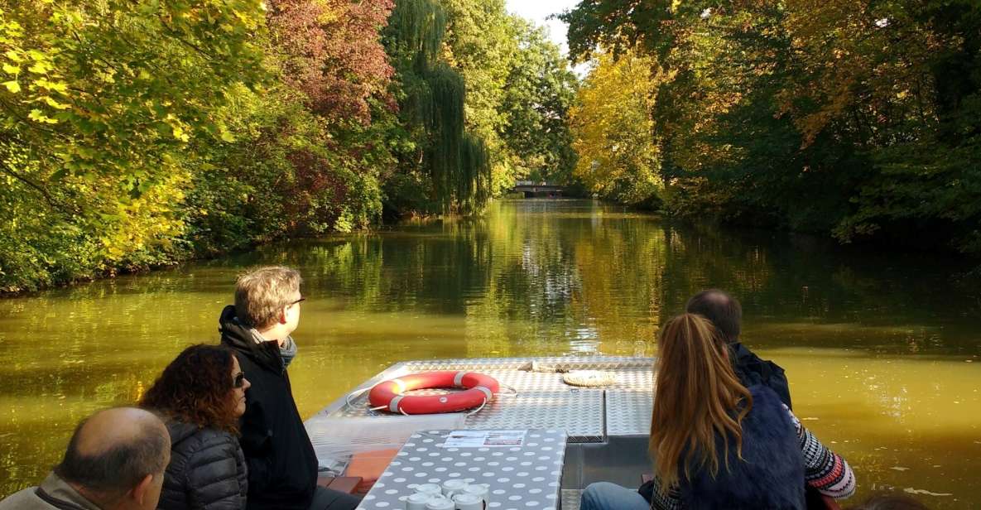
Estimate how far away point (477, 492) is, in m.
2.955
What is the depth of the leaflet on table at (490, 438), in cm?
368.6
